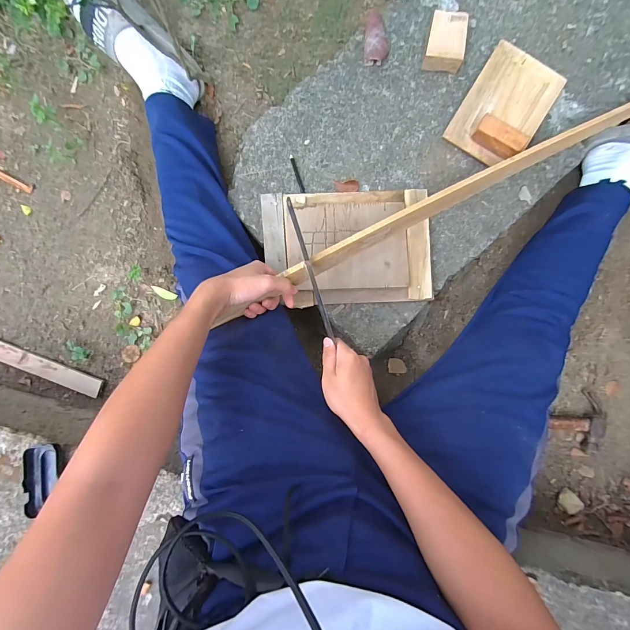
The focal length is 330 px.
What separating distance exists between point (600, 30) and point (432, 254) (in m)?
0.58

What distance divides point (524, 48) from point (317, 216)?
0.55m

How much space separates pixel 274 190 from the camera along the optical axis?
2.131ft

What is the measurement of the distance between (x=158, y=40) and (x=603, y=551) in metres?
1.32

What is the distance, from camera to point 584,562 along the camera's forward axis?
580 mm

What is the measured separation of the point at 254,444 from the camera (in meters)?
0.42

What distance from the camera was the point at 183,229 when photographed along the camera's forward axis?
1.904 feet

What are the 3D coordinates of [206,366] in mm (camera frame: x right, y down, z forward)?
(-153, 74, 464)

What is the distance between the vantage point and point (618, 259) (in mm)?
755

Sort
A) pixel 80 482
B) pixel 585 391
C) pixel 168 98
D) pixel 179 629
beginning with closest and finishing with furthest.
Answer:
pixel 80 482 < pixel 179 629 < pixel 168 98 < pixel 585 391

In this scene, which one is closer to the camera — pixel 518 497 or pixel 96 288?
pixel 518 497

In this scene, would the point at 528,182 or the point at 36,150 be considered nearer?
the point at 528,182

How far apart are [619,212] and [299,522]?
813mm

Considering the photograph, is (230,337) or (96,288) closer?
(230,337)

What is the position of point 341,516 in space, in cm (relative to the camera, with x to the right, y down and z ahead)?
(2.9, 22.4, 35.5)

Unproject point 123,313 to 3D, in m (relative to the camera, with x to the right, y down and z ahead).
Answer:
(-0.409, -0.001, 0.702)

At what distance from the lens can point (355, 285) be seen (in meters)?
0.59

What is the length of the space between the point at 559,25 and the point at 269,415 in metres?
0.94

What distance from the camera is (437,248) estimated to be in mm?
643

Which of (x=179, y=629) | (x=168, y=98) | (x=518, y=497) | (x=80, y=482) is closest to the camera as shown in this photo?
(x=80, y=482)

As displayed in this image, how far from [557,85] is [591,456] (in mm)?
762

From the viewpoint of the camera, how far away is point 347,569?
31.0cm

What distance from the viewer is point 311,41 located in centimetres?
76.3
